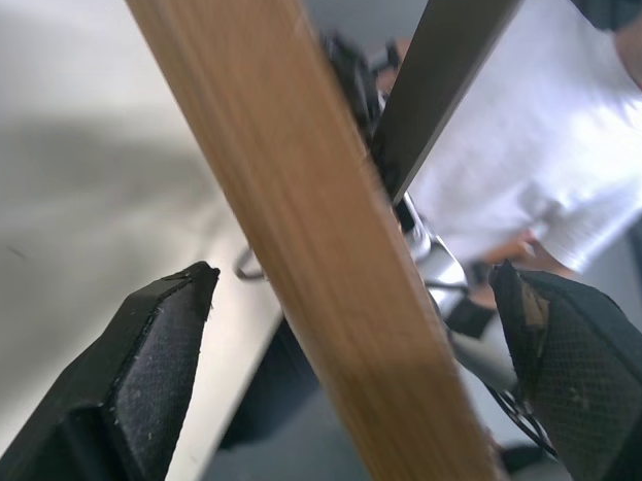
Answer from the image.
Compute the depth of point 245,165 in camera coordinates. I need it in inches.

3.1

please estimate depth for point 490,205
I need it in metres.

0.783

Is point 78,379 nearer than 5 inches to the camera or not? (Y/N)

Y.

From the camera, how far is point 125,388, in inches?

2.4

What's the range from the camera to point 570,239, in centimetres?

77.6

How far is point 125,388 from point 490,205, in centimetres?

81.0

